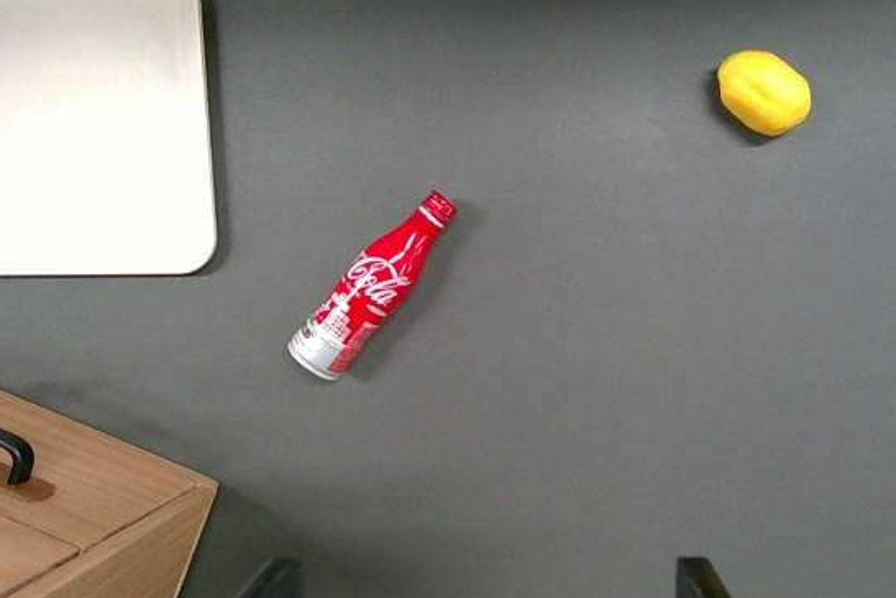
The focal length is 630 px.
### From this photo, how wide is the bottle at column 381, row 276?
5.0 cm

